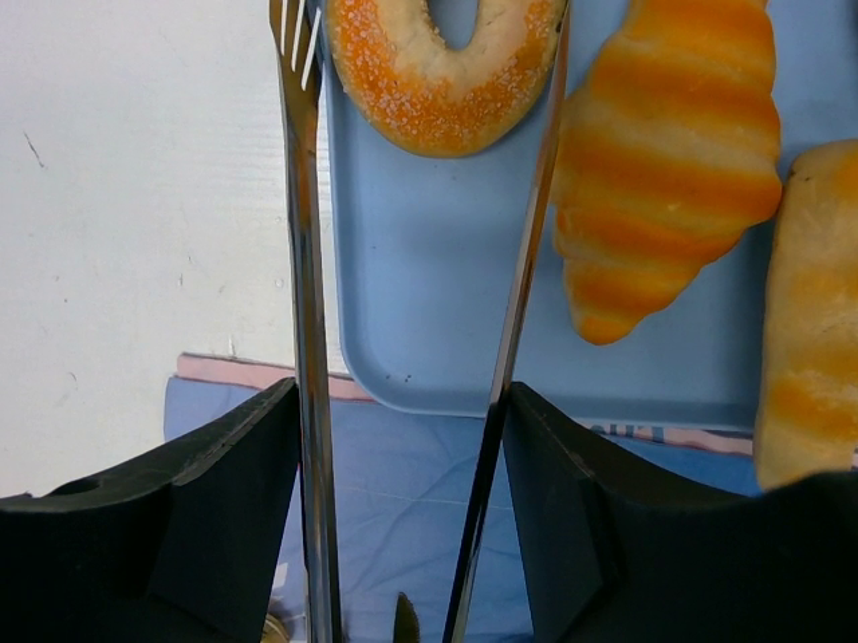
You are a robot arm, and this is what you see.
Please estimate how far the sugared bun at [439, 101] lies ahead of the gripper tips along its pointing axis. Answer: Still 3.7in.
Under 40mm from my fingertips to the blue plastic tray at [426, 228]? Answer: nope
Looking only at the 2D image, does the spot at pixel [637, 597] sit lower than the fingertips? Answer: Yep.
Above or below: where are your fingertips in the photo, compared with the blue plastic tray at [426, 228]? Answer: The fingertips appear below the blue plastic tray at [426, 228] in the photo.
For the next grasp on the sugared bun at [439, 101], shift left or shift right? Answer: From what I can see, right.
